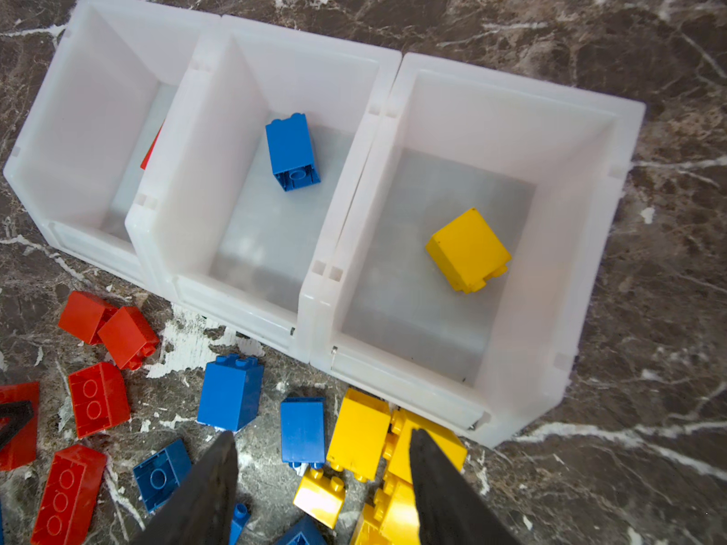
Would a robot be mistaken if it reported that the yellow lego at pixel (470, 256) appears right of the blue brick at pixel (158, 475) in the camera image? Format: JSON
=> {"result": "no"}
Is the gripper's left side, from the camera's view, the side facing the yellow lego at pixel (470, 256)? Format: JSON
=> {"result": "no"}
If the camera were level and pointing due north, would the blue brick at pixel (158, 475) be toward the east or west? Format: JSON
=> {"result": "west"}
